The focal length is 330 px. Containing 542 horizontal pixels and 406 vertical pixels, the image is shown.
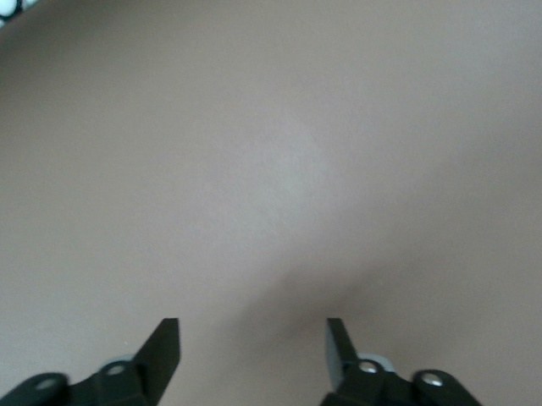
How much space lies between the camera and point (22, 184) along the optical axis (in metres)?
0.332

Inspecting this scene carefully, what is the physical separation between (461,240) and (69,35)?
0.438m

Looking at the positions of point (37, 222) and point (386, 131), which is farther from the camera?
point (37, 222)

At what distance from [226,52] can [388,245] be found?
244 mm

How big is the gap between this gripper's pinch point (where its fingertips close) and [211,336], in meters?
0.166

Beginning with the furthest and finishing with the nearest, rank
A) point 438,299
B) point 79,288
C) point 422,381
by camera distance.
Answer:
point 79,288 → point 438,299 → point 422,381

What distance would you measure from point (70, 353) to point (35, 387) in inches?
10.62

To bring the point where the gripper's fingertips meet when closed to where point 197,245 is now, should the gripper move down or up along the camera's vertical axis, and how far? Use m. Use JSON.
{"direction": "up", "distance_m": 0.025}

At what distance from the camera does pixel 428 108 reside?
1.004 ft

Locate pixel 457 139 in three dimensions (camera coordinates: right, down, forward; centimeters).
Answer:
(17.1, -6.3, 30.3)

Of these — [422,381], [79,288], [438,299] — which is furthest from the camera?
[79,288]

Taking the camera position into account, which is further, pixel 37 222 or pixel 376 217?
pixel 37 222

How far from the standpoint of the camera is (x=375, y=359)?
0.946 ft

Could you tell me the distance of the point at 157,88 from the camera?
0.326 meters

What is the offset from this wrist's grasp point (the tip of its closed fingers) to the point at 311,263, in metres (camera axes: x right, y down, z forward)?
(0.045, -0.009, 0.143)

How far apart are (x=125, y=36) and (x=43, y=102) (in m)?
0.109

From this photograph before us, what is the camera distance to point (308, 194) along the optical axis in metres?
0.310

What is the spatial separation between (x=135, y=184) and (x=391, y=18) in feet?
0.972

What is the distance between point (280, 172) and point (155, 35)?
0.189m

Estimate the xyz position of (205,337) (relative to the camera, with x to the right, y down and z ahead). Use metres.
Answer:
(-0.065, 0.125, 0.311)

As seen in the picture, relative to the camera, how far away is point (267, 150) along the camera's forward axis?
31.5 cm

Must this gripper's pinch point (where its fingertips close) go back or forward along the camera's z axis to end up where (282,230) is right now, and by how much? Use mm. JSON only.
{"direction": "forward", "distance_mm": 146}

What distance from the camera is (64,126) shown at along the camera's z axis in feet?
1.088

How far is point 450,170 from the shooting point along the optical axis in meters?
0.302

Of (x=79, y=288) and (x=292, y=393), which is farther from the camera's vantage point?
(x=79, y=288)

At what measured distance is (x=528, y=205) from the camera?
29.5cm

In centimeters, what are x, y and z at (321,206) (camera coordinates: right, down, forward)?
(4.5, 0.0, 30.9)
